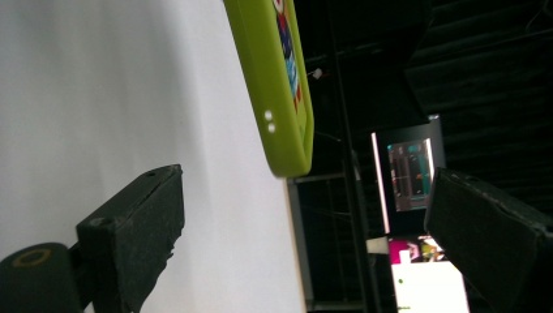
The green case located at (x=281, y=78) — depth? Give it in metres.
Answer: The camera sees the green case located at (x=281, y=78) at a depth of 0.100 metres.
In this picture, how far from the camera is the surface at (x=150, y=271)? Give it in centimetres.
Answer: Relative to the camera, the surface at (x=150, y=271) sits at a depth of 7.1 centimetres.
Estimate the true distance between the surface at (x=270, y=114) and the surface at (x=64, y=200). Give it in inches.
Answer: In the real scene, the surface at (x=270, y=114) and the surface at (x=64, y=200) are separated by 4.0 inches, point to point.
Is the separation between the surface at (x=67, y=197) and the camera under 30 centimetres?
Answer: Yes
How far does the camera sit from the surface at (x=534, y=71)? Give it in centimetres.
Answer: In camera coordinates, the surface at (x=534, y=71) has a depth of 213.7 centimetres.
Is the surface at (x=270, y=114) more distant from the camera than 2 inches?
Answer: Yes
